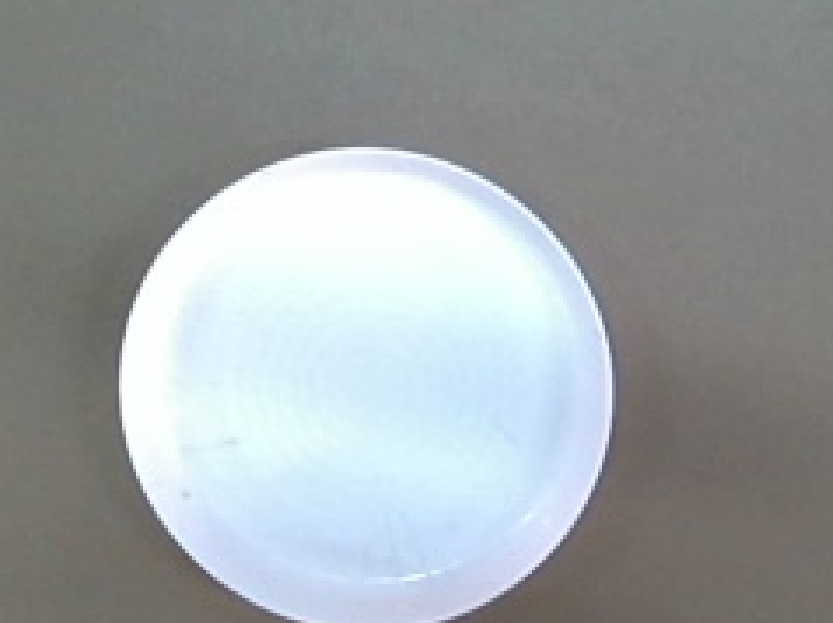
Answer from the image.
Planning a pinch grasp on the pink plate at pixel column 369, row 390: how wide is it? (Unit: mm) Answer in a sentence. The breadth of the pink plate at pixel column 369, row 390 is about 187 millimetres.
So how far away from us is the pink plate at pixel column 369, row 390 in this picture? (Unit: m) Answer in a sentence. From the viewpoint of this photo, the pink plate at pixel column 369, row 390 is 0.523 metres away.
